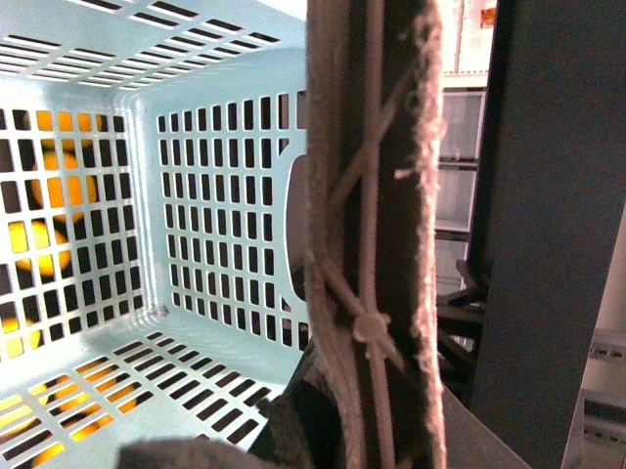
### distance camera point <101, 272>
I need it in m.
around 0.328 m

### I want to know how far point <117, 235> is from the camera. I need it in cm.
around 33.6 cm

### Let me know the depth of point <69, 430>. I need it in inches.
around 10.0 in

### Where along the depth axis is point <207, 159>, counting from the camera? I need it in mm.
around 319 mm

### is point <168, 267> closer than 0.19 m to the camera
no

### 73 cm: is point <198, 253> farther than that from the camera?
no

